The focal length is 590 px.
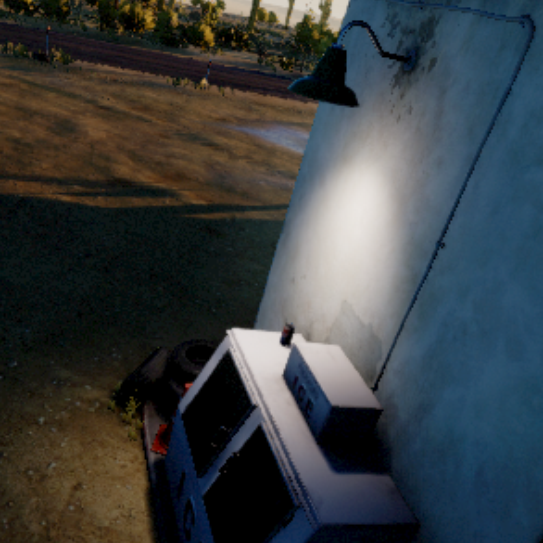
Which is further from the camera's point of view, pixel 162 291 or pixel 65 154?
pixel 65 154

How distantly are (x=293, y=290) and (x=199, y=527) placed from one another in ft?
7.17

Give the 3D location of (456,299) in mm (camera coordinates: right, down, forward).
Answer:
(967, 167, 3305)

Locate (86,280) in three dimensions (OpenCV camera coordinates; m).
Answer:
(-2.74, 0.14, 8.54)

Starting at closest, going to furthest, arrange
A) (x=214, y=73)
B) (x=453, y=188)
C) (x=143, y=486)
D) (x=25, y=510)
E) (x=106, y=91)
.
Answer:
(x=453, y=188) < (x=25, y=510) < (x=143, y=486) < (x=106, y=91) < (x=214, y=73)

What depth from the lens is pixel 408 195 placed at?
3864 mm

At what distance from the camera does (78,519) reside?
4488 millimetres

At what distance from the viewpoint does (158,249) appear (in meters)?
10.3

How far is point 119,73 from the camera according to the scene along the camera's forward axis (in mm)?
25048

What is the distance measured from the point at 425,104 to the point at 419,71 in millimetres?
247

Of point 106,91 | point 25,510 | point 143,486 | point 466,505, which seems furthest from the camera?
point 106,91

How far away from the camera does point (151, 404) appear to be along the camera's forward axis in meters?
5.92

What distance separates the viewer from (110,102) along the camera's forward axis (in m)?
20.1

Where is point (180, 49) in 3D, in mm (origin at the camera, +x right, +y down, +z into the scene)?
(-5642, -13097, 37389)

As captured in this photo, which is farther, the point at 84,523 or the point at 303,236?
the point at 303,236

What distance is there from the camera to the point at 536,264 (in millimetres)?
2860

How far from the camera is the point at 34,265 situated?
28.2 ft

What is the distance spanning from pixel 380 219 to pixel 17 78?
19.5 meters

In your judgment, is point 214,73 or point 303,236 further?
point 214,73

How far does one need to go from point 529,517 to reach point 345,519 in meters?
0.90

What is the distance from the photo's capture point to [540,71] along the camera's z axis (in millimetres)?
3047

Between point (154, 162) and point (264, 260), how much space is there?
18.5 ft

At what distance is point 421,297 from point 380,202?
83 centimetres
